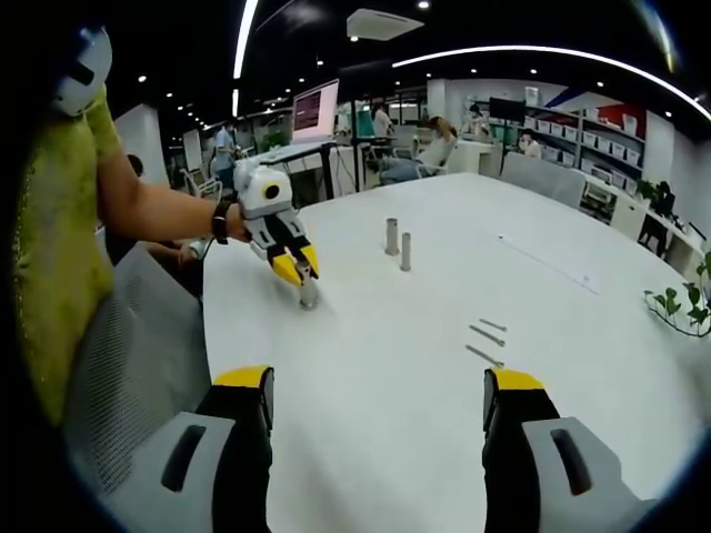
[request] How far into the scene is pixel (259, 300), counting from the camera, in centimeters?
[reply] 33.7 centimeters
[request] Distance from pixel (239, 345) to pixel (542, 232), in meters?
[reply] 0.689 meters
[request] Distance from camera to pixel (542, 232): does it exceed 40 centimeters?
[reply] Yes
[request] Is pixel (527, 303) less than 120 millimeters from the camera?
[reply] No
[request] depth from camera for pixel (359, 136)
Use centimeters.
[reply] 173.0 centimeters
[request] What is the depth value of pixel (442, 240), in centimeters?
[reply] 46.4 centimeters
